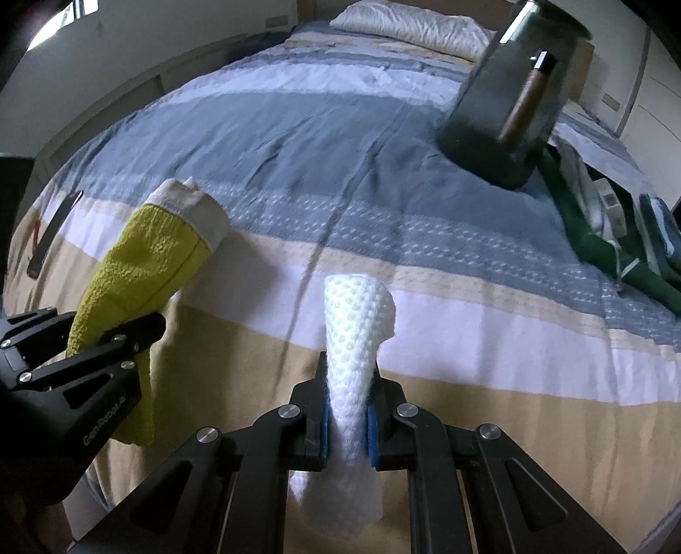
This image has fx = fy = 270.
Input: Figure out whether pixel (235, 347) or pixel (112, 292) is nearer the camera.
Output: That would be pixel (112, 292).
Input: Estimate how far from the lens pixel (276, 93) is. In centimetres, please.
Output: Roughly 41.3 centimeters from the viewpoint.
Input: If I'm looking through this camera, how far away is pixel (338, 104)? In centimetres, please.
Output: It's about 36.1 centimeters away.
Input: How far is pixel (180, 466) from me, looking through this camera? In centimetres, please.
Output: Roughly 4.9 centimeters.
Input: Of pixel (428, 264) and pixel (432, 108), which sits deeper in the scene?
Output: Farther: pixel (432, 108)
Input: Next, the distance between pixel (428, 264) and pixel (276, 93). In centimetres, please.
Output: It's about 44.7 centimeters.
